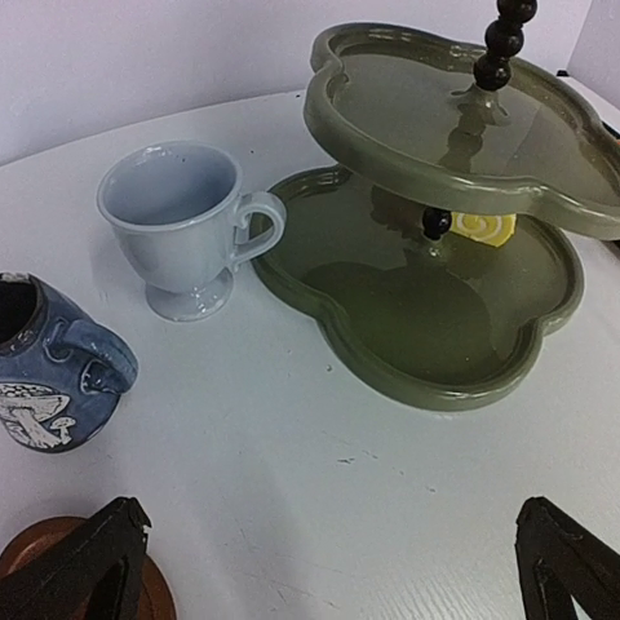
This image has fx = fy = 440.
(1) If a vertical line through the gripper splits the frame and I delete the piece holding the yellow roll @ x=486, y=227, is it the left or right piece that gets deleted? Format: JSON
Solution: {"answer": "right"}
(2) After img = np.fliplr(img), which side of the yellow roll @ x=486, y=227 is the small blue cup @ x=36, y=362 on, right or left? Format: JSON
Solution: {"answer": "right"}
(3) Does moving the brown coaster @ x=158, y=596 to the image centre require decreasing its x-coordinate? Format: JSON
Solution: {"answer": "no"}
